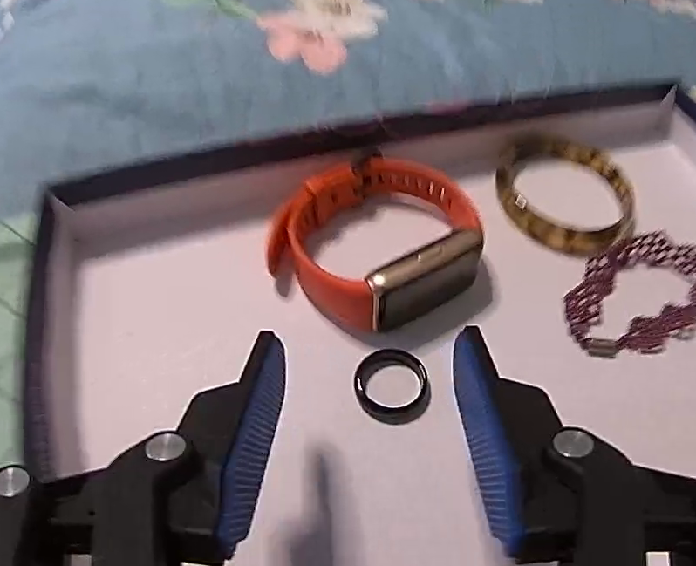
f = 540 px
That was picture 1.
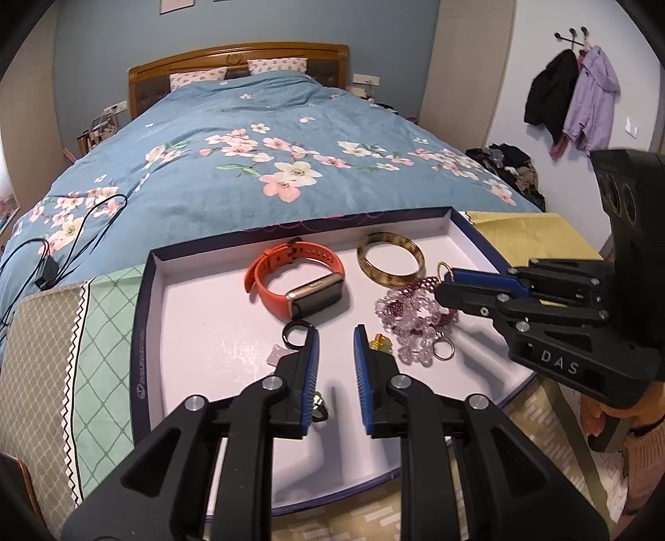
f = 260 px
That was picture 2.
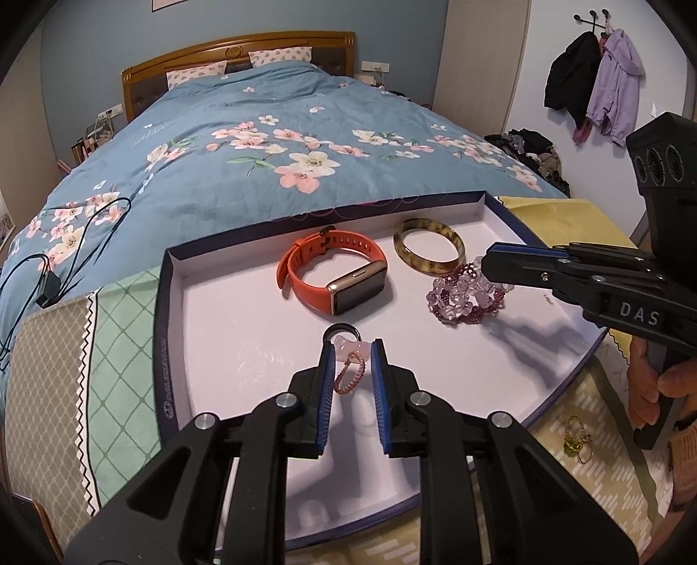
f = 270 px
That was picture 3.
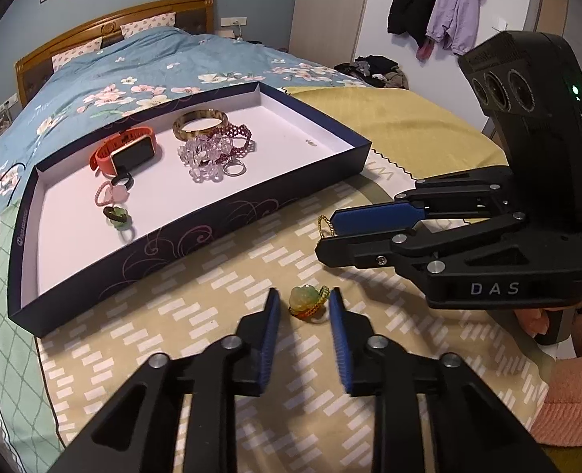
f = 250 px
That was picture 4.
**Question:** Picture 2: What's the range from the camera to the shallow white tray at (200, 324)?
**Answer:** About 6 inches.

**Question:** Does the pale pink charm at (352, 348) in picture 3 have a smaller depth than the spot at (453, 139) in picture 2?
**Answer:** Yes.

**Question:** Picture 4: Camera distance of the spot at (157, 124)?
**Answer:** About 9 inches.

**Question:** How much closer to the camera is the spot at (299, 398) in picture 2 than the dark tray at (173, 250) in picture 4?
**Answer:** 2 inches.

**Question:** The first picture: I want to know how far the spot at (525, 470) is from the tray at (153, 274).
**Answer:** About 6 inches.

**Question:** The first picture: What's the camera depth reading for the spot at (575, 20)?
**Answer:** About 20 inches.

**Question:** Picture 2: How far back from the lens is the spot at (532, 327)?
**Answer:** About 4 inches.

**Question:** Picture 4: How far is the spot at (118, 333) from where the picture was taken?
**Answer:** About 4 inches.

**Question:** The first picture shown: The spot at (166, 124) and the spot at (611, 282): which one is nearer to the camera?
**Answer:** The spot at (611, 282).

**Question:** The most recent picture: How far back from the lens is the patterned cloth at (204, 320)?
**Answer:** About 5 inches.

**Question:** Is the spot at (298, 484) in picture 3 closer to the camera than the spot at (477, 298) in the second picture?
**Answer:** Yes.

